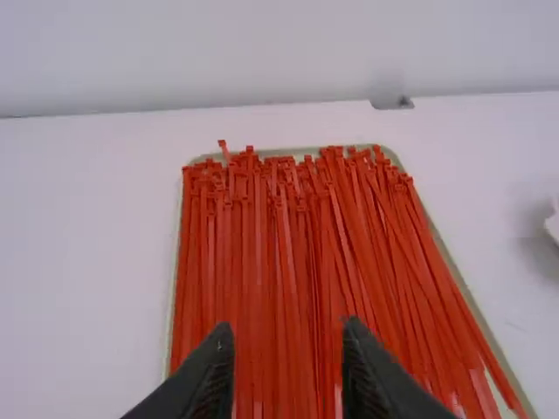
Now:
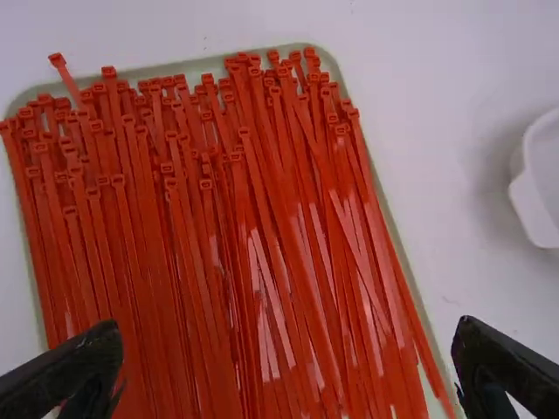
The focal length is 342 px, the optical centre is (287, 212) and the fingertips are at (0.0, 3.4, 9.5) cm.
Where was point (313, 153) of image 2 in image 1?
[379, 201]
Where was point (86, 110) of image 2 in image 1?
[233, 164]
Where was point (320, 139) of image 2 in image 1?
[384, 194]
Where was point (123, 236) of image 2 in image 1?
[241, 232]
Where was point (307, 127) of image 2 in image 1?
[375, 186]
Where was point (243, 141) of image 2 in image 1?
[329, 188]
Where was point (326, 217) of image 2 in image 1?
[389, 242]
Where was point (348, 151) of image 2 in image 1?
[405, 201]
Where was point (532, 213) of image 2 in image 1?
out of view
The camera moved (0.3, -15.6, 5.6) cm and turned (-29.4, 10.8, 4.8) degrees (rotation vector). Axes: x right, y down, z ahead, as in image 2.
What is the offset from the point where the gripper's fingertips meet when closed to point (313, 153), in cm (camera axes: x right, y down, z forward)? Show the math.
Match in image 1: (379, 201)
Lens distortion: small
Corrected for the turn = (379, 201) rotated by (29.4, -10.8, -4.8) degrees = (311, 2)
Shift in y = 2 - 153 = -151 px
Pixels from centre = 2 - 212 = -210 px
Depth = (focal length × move down - pixels from centre × move ahead) / shift = (342 × (-15.6) - (-210) × 5.6) / (-151) = (-5335.2 - (-1176)) / (-151) = -4159.2 / (-151) = 27.5 cm
Right of the camera = (x - centre x) × depth / focal length = (313 - 287) × 27.5 / 342 = 2.1 cm
Down from the camera = (y - centre y) × depth / focal length = (153 - 212) × 27.5 / 342 = -4.7 cm
From the fingertips = (right, down, depth) - fingertips = (2.1, -4.7, 27.5) - (0.0, 3.4, 9.5) = (2.1, -8.1, 18.0) cm
Would the fingertips close on that exact spot? no
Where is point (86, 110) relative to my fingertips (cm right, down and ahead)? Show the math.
Match in image 1: (233, 164)
Lens distortion: small
Corrected for the turn = (233, 164) rotated by (29.4, -10.8, -4.8) degrees = (125, -50)
Shift in y = -50 - 110 = -160 px
Pixels from centre = -50 - 212 = -262 px
Depth = (focal length × move down - pixels from centre × move ahead) / shift = (342 × (-15.6) - (-262) × 5.6) / (-160) = (-5335.2 - (-1467.2)) / (-160) = -3868 / (-160) = 24.2 cm
Right of the camera = (x - centre x) × depth / focal length = (86 - 287) × 24.2 / 342 = -14.2 cm
Down from the camera = (y - centre y) × depth / focal length = (110 - 212) × 24.2 / 342 = -7.2 cm
From the fingertips = (right, down, depth) - fingertips = (-14.2, -7.2, 24.2) - (0.0, 3.4, 9.5) = (-14.2, -10.6, 14.7) cm
Would the fingertips close on that exact spot? no
